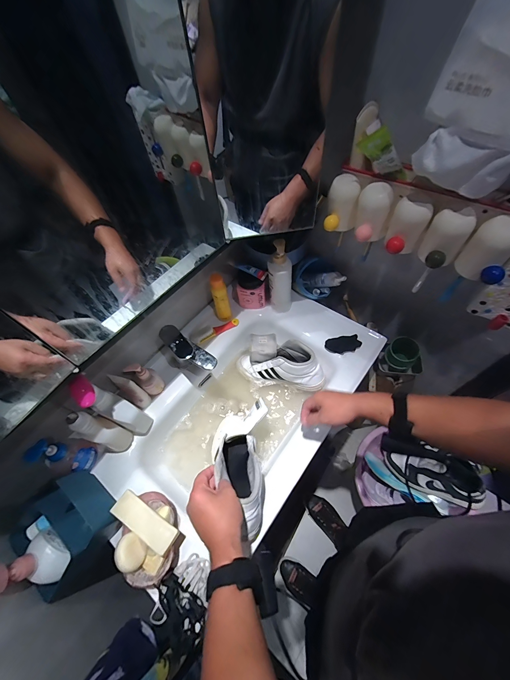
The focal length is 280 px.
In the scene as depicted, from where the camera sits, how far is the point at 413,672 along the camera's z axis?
21.4 cm

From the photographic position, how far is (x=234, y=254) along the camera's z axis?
87.7 centimetres

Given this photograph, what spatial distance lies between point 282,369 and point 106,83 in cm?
155.2

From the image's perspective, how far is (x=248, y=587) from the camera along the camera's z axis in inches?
14.35

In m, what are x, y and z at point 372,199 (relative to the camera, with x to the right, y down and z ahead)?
(0.241, -0.289, 0.570)

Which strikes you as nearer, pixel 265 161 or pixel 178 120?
pixel 178 120

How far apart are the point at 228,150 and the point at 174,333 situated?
863 millimetres

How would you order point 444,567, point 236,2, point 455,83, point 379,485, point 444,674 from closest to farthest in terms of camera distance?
point 444,674 → point 444,567 → point 455,83 → point 236,2 → point 379,485

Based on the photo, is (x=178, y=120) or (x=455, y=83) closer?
(x=455, y=83)

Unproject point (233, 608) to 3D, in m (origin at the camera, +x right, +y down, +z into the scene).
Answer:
(-0.026, 0.321, 0.330)

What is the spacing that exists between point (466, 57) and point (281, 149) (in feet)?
2.386

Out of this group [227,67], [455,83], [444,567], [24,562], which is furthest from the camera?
[227,67]

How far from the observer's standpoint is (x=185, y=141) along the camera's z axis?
0.801 metres

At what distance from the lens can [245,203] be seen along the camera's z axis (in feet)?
4.119

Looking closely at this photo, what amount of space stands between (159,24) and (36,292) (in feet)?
2.426

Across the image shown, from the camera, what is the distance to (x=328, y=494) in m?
1.309

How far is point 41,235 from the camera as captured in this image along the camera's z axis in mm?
833

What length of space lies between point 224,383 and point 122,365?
1.027ft

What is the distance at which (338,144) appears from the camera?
589mm

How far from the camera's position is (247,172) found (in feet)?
3.741

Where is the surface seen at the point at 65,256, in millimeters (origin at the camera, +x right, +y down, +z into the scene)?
(-620, -273, 906)

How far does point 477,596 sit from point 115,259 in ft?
3.142

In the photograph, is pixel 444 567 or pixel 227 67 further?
pixel 227 67
